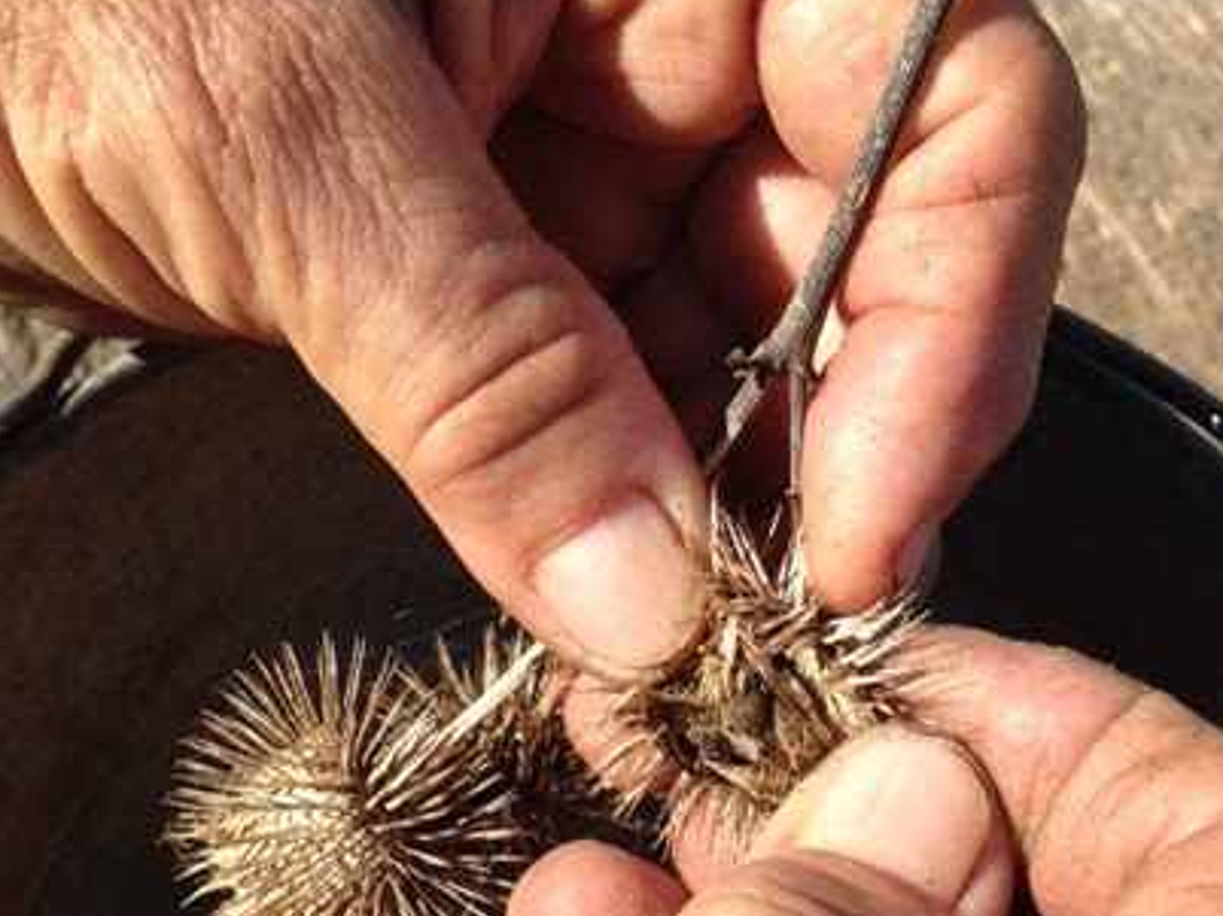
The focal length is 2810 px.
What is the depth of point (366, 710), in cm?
24.3
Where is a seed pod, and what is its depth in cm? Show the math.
Position in the image: (351, 820)
Opposite edges: (177, 786), (533, 856)
Size in pixels = sqrt((533 - 177)^2 + (856 - 786)^2) = 363 px
Real size ≈ 3.1 cm
Depth = focal length * real size / size in pixels = 2810 * 3.1 / 363 = 24.0 cm
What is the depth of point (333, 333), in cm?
21.4
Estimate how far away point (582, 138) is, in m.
0.27
